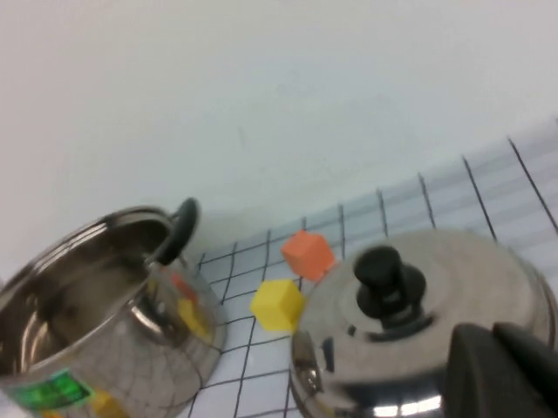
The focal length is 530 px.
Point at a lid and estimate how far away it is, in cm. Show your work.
Location: (380, 317)
Edges: (293, 390), (520, 260)
Apparent size = √((520 - 293)² + (390 - 260)²) = 262 px
Physical size ≈ 19.7 cm
Distance = focal length · physical size / apparent size = 530 · 19.7 / 262 = 39.9 cm
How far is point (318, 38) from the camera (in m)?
0.528
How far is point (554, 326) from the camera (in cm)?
37.2
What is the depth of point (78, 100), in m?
0.593
